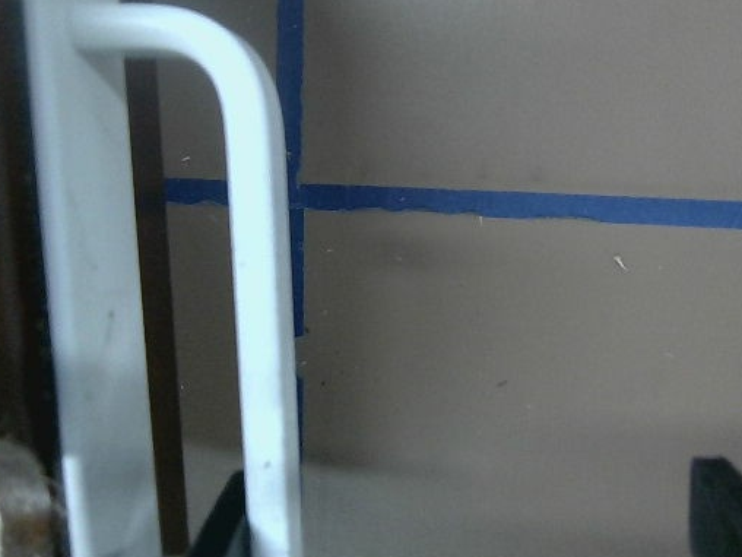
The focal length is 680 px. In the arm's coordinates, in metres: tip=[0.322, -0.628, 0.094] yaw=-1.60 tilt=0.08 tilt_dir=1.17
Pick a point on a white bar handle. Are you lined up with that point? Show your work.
White bar handle: at (121, 29)
Going straight down, the gripper lands at: (481, 365)
Gap right in the picture: about -0.057 m
Gap up in the picture: about 0.096 m
Picture right, in the arm's axes = (cos(yaw), sin(yaw)) = (cos(-1.60), sin(-1.60)) = (-0.029, -1.000)
Picture up, in the arm's axes = (-sin(yaw), cos(yaw)) = (1.000, -0.029)
Move = gap right * picture right + gap up * picture up = -0.057 * (-0.029, -1.000) + 0.096 * (1.000, -0.029) = (0.098, 0.054) m
New position = tip + move = (0.322, -0.628) + (0.098, 0.054) = (0.420, -0.574) m
Length of the move = sqrt(0.098^2 + 0.054^2) = 0.112 m
Lined up (within 0.02 m)? 0.112 >= 0.02, so no
